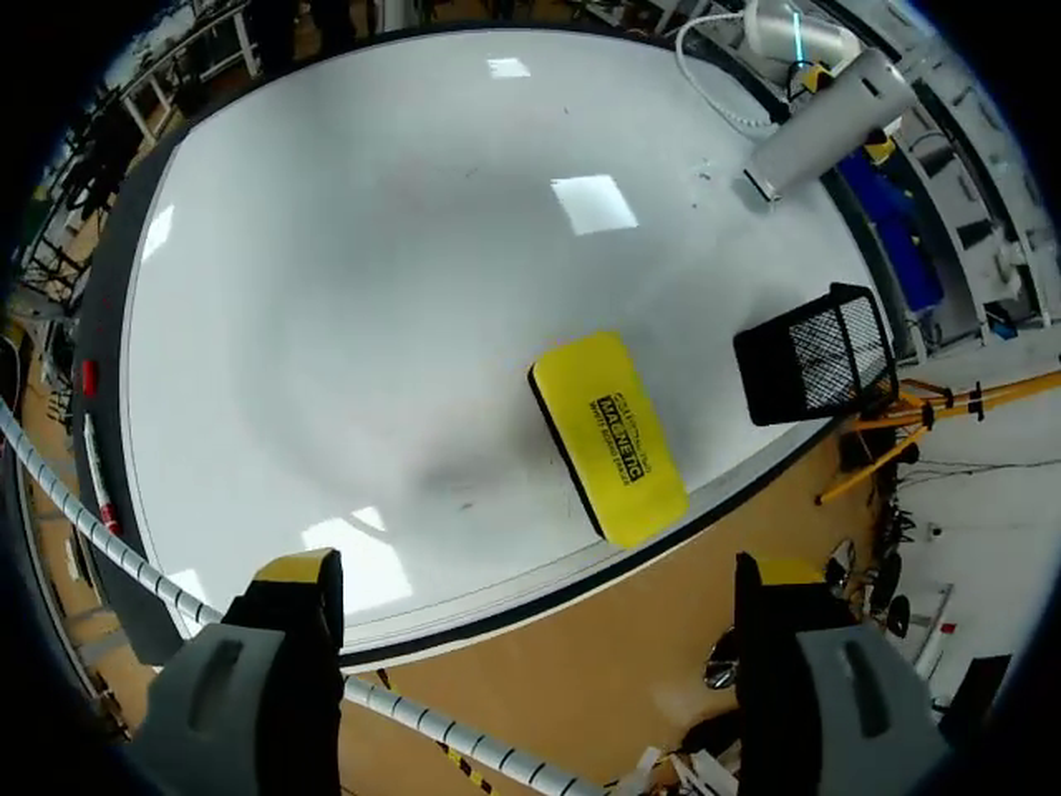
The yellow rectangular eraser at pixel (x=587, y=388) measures 5.4 centimeters across.
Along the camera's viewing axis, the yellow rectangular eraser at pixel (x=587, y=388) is 17.3 centimeters out.
